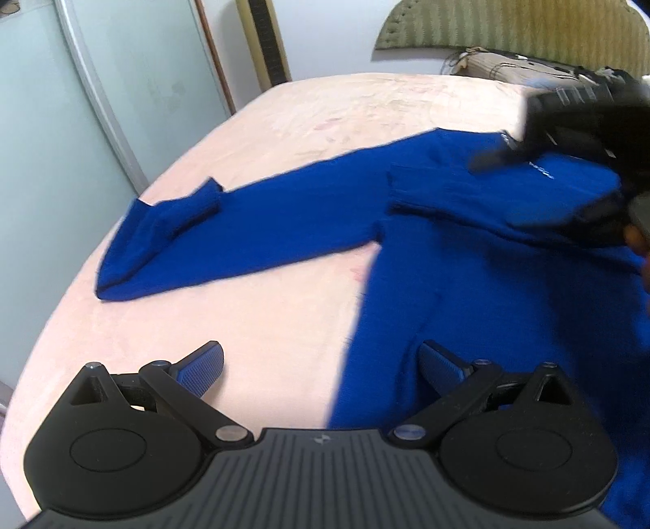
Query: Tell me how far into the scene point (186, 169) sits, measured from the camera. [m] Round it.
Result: 0.37 m
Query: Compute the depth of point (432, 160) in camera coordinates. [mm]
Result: 275 mm
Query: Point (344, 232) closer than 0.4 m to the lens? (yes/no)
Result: yes
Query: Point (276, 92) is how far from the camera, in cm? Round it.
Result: 56 cm
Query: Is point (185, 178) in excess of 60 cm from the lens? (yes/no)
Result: no
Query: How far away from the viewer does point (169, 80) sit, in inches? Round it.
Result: 34 in
